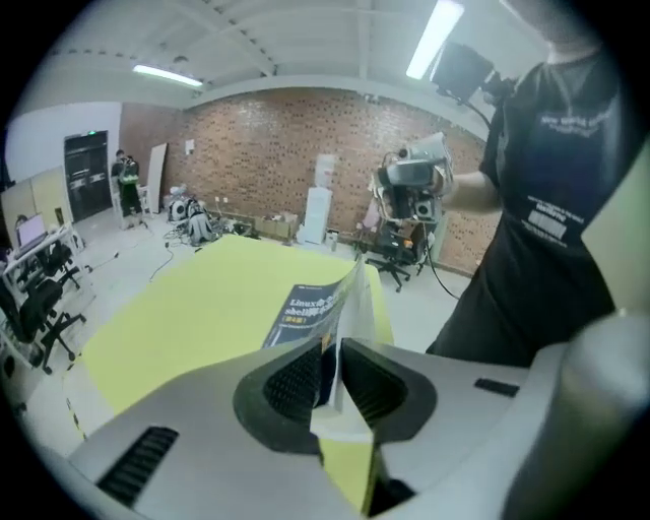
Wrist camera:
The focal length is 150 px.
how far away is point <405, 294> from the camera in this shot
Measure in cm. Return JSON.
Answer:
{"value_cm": 180.2}
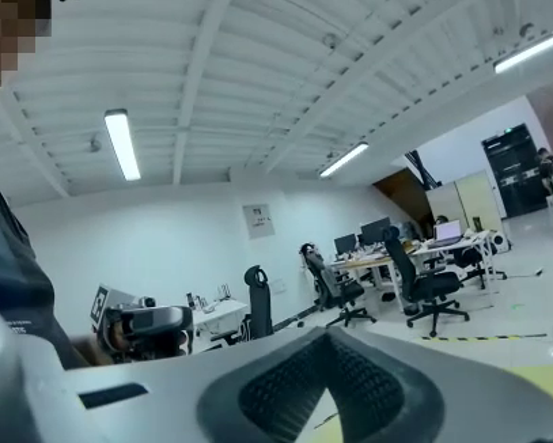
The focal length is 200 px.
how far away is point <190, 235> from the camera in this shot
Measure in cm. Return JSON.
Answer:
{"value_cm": 324.0}
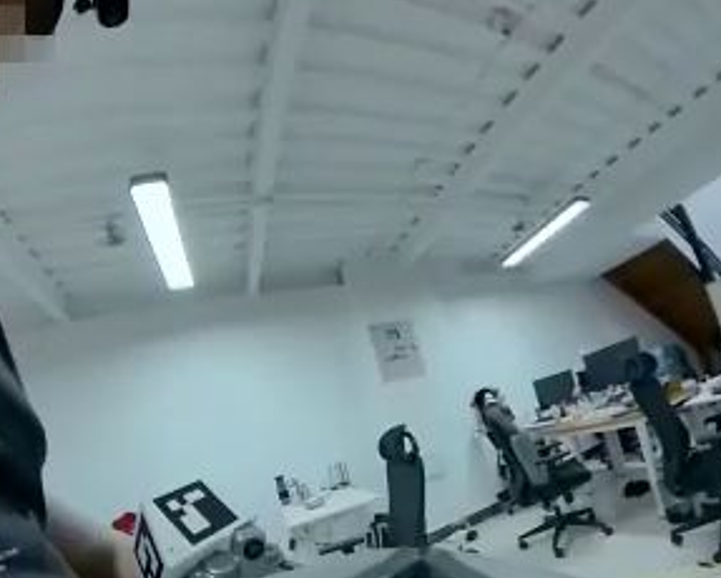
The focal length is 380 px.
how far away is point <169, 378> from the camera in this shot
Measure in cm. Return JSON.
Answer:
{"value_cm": 318.2}
